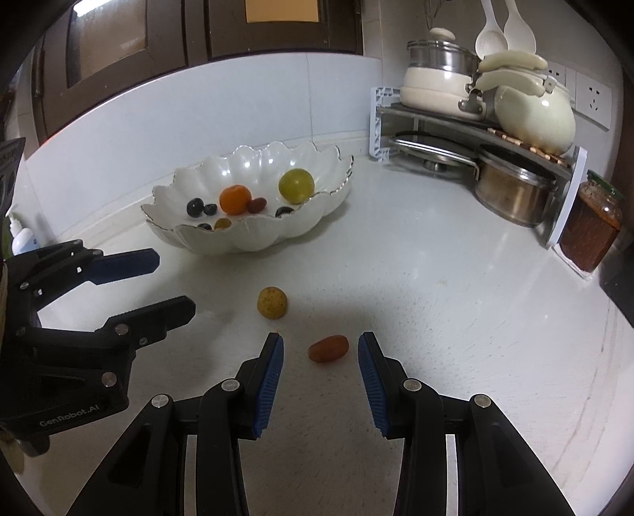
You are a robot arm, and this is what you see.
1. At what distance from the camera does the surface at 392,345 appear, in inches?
~7.0 inches
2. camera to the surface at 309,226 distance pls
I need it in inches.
~9.8 inches
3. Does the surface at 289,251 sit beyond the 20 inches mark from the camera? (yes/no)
no
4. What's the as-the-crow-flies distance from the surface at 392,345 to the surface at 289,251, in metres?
~0.150 metres
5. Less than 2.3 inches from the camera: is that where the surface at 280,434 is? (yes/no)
no
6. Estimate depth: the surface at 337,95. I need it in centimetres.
~40.9 centimetres
